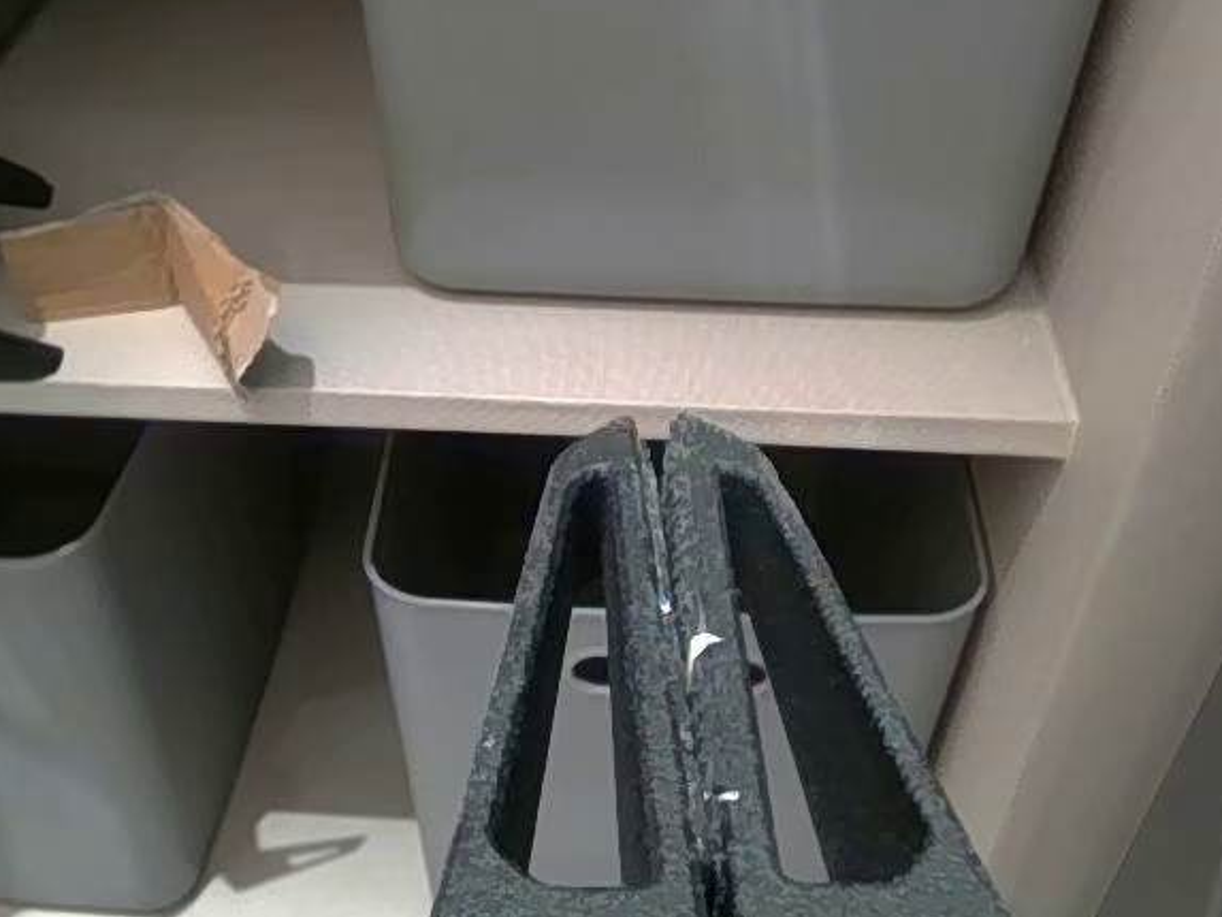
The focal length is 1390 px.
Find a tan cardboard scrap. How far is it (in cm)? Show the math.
Pixel: (135, 256)
Edge pixels: (125, 313), (162, 195)
Span in pixels = √((162 − 125)² + (313 − 195)²) = 124 px
Physical span ≈ 4.7 cm
Depth = focal length × physical span ÷ span in pixels = 1390 × 4.7 ÷ 124 = 52.7 cm
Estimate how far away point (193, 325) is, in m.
0.52
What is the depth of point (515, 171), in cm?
47.7
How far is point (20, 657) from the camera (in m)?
0.62
